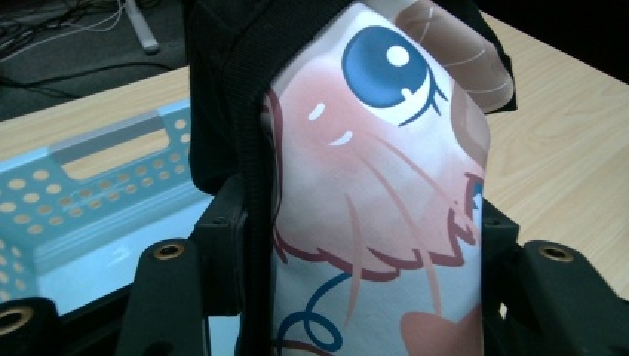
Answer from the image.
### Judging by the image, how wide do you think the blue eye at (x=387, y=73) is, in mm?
20 mm

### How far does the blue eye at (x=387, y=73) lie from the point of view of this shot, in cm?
6.2 cm

